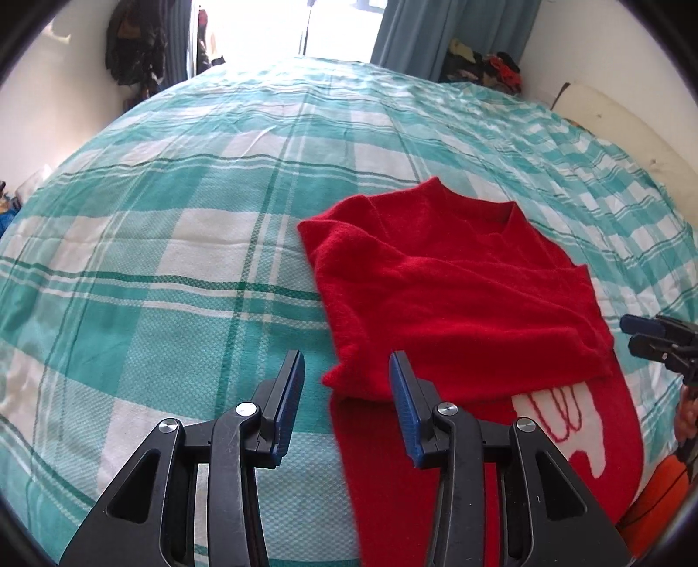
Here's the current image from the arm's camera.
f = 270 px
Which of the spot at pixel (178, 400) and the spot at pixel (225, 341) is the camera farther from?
The spot at pixel (225, 341)
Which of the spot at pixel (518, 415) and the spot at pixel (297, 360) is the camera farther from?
The spot at pixel (518, 415)
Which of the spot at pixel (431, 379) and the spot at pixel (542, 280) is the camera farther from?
The spot at pixel (542, 280)
